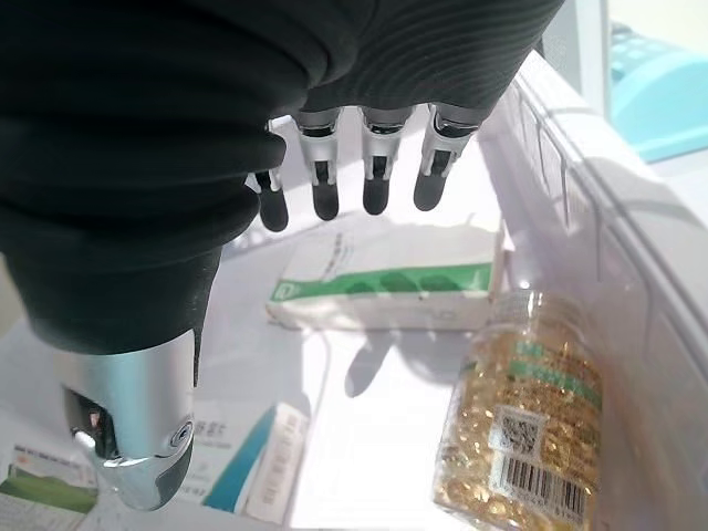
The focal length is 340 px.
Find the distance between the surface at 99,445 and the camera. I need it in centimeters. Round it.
7 centimeters
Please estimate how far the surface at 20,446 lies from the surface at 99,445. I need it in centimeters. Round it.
31 centimeters
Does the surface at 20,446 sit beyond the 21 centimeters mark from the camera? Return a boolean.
True
